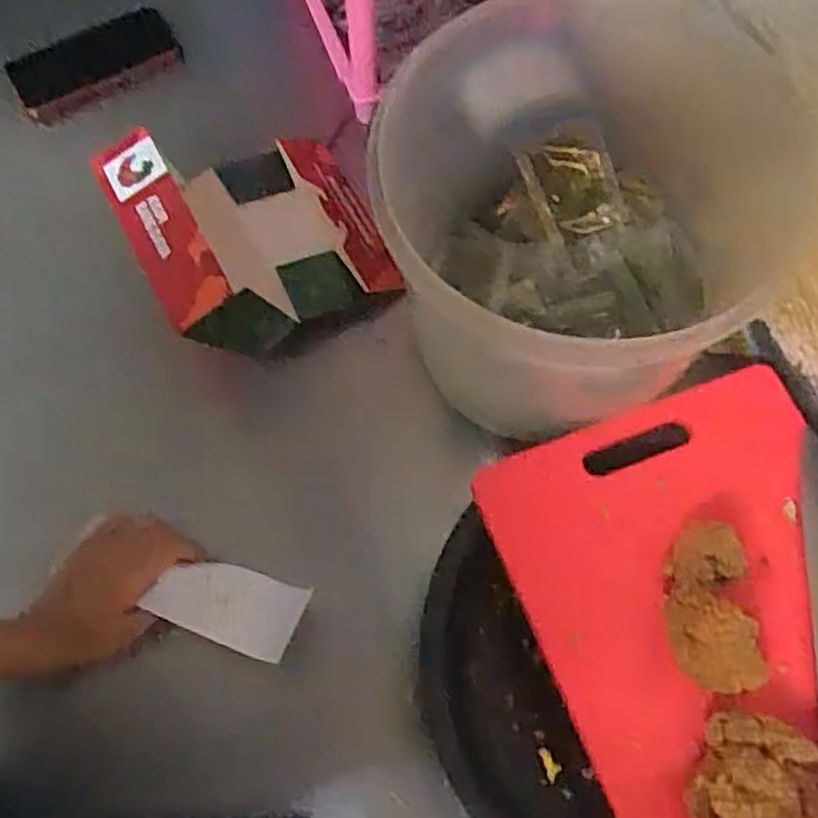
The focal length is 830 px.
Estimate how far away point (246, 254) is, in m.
0.613
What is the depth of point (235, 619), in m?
0.592
